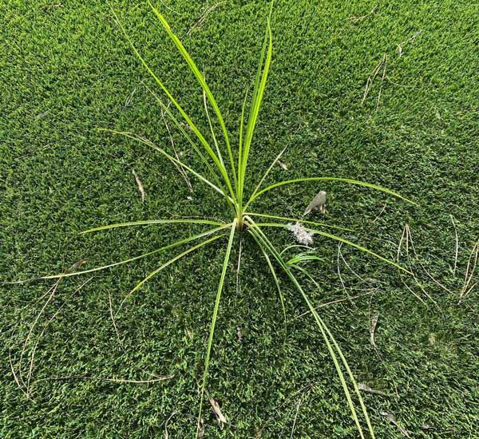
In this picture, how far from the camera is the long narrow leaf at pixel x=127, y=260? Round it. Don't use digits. Fifty-one centimetres.
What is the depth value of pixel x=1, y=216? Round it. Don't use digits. Fifty-five centimetres.
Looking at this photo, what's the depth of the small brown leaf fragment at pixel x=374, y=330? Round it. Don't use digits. Fifty centimetres.
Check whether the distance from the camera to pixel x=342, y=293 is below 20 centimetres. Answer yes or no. No.
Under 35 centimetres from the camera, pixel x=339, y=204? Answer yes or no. No.
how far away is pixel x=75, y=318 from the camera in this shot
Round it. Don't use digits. Fifty centimetres.
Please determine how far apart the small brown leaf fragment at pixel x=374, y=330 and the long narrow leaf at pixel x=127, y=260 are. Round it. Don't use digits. Twenty-nine centimetres.
